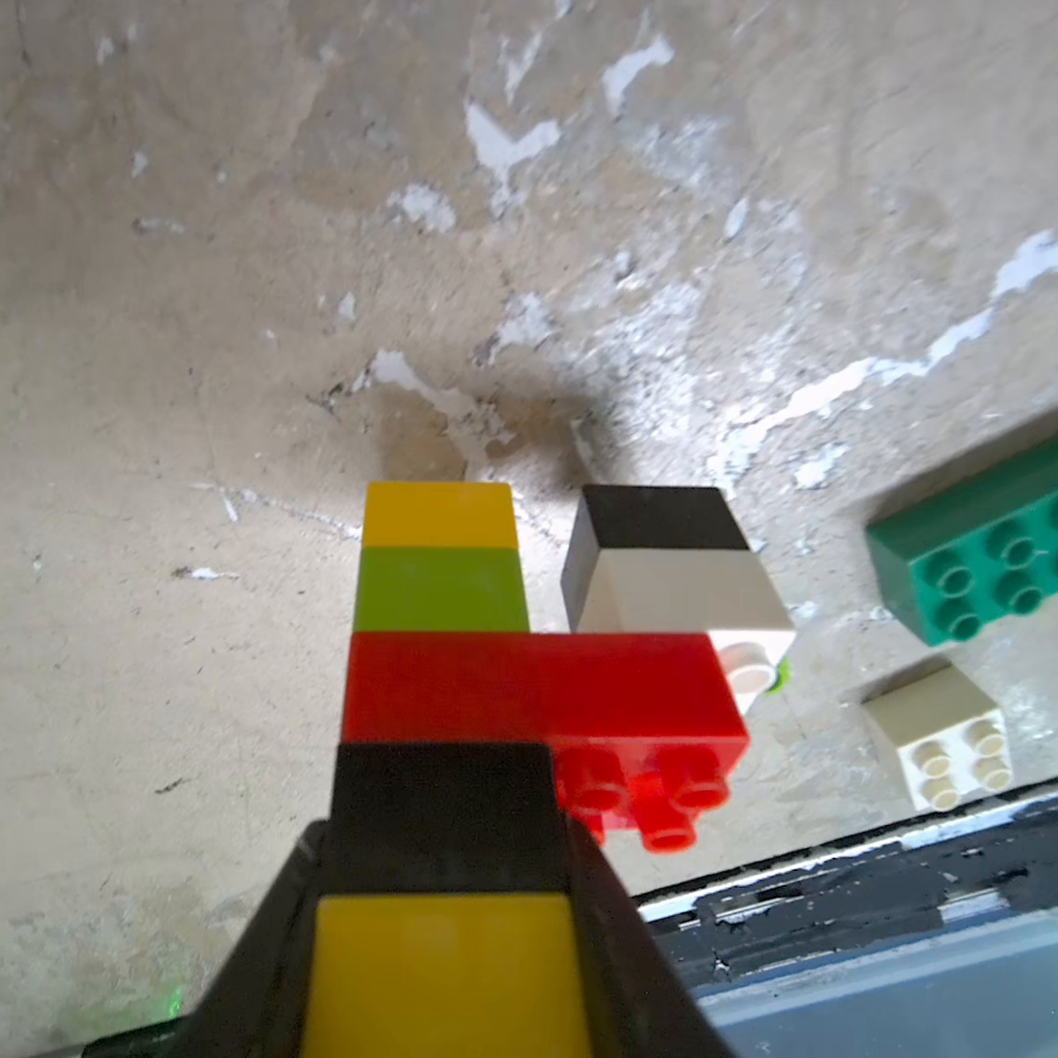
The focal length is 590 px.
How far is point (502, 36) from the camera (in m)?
0.127
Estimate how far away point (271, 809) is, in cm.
21.9
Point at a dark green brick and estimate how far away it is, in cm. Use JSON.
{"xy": [1024, 534], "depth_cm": 15.3}
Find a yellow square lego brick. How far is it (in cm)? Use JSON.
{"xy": [443, 975], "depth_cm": 6.9}
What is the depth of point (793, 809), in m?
0.225
